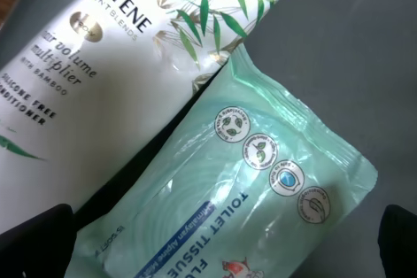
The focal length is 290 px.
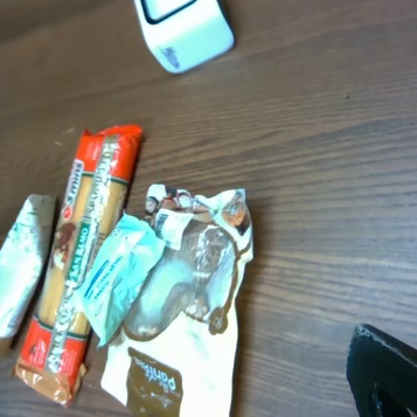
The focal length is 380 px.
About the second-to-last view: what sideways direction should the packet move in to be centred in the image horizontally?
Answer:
right
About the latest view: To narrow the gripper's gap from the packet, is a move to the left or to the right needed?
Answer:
left
